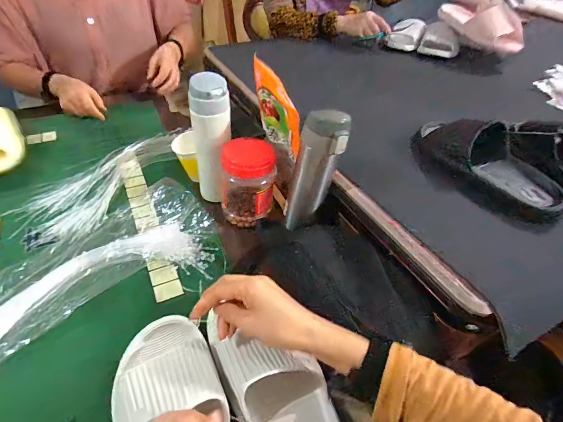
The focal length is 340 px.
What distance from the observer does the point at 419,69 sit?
1024 millimetres

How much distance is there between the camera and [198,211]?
53.6 cm

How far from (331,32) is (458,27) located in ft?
1.12

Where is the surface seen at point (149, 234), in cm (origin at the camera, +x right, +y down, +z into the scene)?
(-20.3, 3.6, 51.9)

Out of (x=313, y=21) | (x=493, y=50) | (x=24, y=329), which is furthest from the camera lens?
(x=313, y=21)

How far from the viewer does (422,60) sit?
100.5 cm

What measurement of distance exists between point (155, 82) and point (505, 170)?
75.8cm

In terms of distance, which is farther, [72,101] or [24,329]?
[72,101]

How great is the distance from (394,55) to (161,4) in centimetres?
68.7

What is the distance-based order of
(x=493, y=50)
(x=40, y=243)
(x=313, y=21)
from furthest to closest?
(x=313, y=21) > (x=493, y=50) > (x=40, y=243)

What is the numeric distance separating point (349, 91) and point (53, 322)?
0.97 metres

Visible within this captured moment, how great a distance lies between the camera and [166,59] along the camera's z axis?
85.1 centimetres

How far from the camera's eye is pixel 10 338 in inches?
16.38

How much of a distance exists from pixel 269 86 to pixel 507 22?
29.10 inches

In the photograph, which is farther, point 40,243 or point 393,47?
point 393,47

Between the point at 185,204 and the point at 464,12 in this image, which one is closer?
the point at 185,204

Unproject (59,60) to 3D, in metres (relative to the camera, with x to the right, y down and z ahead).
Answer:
(-0.588, -0.399, 0.896)

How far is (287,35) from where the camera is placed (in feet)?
3.57

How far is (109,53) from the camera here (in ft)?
3.01

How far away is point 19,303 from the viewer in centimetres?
44.4

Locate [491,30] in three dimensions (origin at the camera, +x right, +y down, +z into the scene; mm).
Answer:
(546, -472, 878)

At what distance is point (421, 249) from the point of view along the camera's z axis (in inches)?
17.72

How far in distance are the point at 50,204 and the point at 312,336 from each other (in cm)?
53.8
